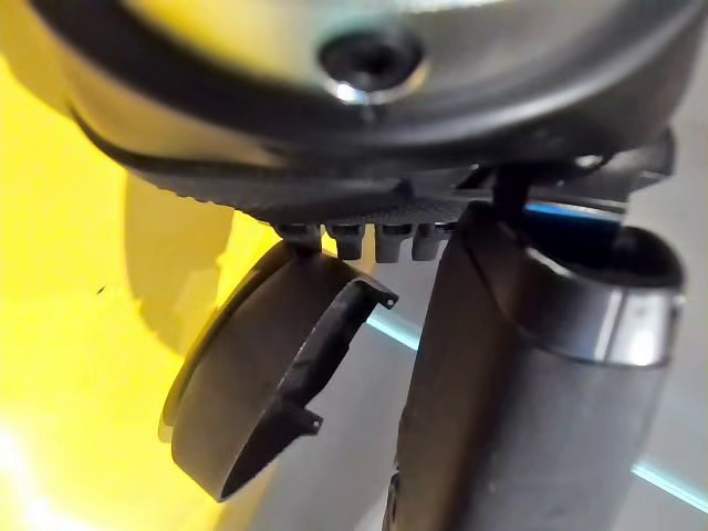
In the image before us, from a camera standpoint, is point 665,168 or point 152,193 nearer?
point 665,168

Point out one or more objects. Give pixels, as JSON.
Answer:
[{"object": "housing", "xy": [267, 377]}]

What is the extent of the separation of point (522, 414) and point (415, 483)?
0.037 meters

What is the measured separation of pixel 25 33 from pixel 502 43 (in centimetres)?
7.3

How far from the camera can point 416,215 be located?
0.081 meters

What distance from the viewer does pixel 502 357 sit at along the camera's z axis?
0.048 meters

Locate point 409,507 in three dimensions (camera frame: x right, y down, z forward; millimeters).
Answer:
(9, 51, 75)

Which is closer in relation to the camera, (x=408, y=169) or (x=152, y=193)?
(x=408, y=169)

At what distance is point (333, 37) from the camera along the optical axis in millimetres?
39

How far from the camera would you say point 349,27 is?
0.127 ft

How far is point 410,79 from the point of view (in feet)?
0.137

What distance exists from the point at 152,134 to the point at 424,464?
0.254 ft

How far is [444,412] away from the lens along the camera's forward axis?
0.201 ft

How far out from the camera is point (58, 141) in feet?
0.239

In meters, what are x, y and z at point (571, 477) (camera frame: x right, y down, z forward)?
(0.030, 0.029, 0.049)

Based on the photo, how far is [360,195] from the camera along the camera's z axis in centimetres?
6.2

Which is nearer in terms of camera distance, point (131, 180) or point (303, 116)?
point (303, 116)

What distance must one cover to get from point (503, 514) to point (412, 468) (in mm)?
24
